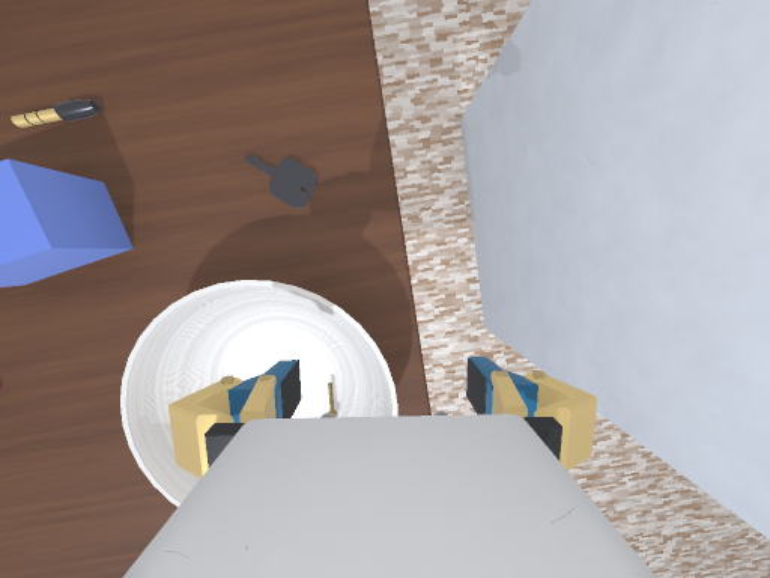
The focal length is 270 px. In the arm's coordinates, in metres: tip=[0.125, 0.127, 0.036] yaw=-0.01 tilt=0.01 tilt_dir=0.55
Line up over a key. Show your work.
Key: at (287, 181)
Where the gripper would land: (383, 362)
Offset right in the image: about -0.061 m
Offset up in the image: about 0.108 m
Image right, in the arm's axes = (cos(yaw), sin(yaw)) = (cos(-0.01), sin(-0.01)) = (1.000, -0.010)
Image up, in the arm's axes = (-sin(yaw), cos(yaw)) = (0.010, 1.000)
Move = offset right * image right + offset up * image up = -0.061 * (1.000, -0.010) + 0.108 * (0.010, 1.000) = (-0.060, 0.109) m
Goal = tip + move = (0.125, 0.127) + (-0.060, 0.109) = (0.065, 0.236) m
Length of the move = sqrt((-0.060)^2 + 0.109^2) = 0.124 m
Already lined up (within 0.02 m)? 0.124 >= 0.02, so no
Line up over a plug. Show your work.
Plug: at (59, 113)
Where the gripper would land: (383, 362)
Offset right in the image: about -0.197 m
Offset up in the image: about 0.148 m
Image right, in the arm's axes = (cos(yaw), sin(yaw)) = (cos(-0.01), sin(-0.01)) = (1.000, -0.010)
Image up, in the arm's axes = (-sin(yaw), cos(yaw)) = (0.010, 1.000)
Move = offset right * image right + offset up * image up = -0.197 * (1.000, -0.010) + 0.148 * (0.010, 1.000) = (-0.196, 0.150) m
Goal = tip + move = (0.125, 0.127) + (-0.196, 0.150) = (-0.071, 0.277) m
Length of the move = sqrt((-0.196)^2 + 0.150^2) = 0.247 m
Already lined up (within 0.02 m)? 0.247 >= 0.02, so no
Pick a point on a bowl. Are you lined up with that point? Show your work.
Bowl: at (245, 349)
Where the gripper would land: (383, 362)
Offset right in the image: about -0.098 m
Offset up in the image: about -0.007 m (measured in the arm's xy plane; from this camera angle, the point appears above the landing spot)
Image right, in the arm's axes = (cos(yaw), sin(yaw)) = (cos(-0.01), sin(-0.01)) = (1.000, -0.010)
Image up, in the arm's axes = (-sin(yaw), cos(yaw)) = (0.010, 1.000)
Move = offset right * image right + offset up * image up = -0.098 * (1.000, -0.010) + (-0.007) * (0.010, 1.000) = (-0.098, -0.006) m
Goal = tip + move = (0.125, 0.127) + (-0.098, -0.006) = (0.027, 0.121) m
Length of the move = sqrt((-0.098)^2 + (-0.006)^2) = 0.098 m
Lined up (within 0.02 m)? 0.098 >= 0.02, so no
